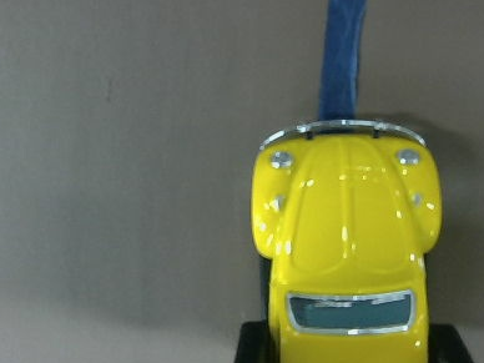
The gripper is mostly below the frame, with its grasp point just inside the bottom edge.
| gripper translation to the car at (347, 223) | Left 0.2 centimeters, up 4.2 centimeters, back 1.9 centimeters |
